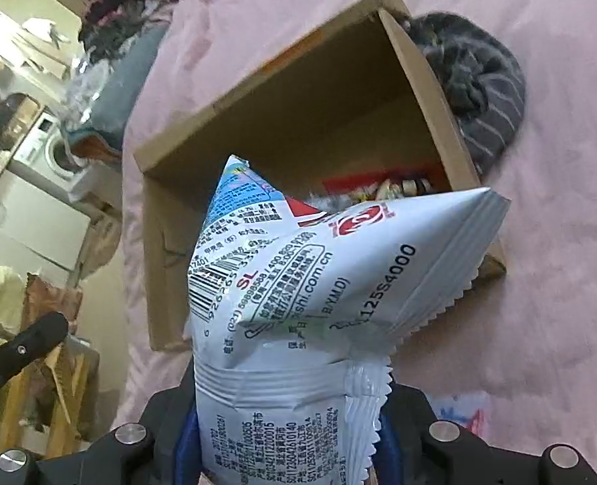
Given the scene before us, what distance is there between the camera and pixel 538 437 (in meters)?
0.187

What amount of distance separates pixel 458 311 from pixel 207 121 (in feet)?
0.823

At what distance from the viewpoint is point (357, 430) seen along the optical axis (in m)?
0.082

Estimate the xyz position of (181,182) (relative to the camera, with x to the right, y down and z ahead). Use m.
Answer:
(-0.123, -0.063, 0.421)

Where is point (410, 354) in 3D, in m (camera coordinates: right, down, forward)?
(0.079, 0.078, 0.275)

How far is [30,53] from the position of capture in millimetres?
2377

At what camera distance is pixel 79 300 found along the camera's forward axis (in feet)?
7.273

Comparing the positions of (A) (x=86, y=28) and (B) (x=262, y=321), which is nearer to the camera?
(B) (x=262, y=321)

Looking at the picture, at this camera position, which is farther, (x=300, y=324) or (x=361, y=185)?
(x=361, y=185)

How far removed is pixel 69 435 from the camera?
4.244 ft

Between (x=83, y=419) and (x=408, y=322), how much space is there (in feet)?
6.033

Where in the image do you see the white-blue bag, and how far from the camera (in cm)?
(297, 333), 8.4 cm

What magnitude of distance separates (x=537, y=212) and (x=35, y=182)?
2.938 metres

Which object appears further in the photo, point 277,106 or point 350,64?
point 277,106

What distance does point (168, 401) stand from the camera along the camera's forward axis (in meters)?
0.091

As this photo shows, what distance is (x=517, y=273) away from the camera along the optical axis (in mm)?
248

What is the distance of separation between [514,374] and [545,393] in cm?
2.5

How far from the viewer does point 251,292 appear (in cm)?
8.4
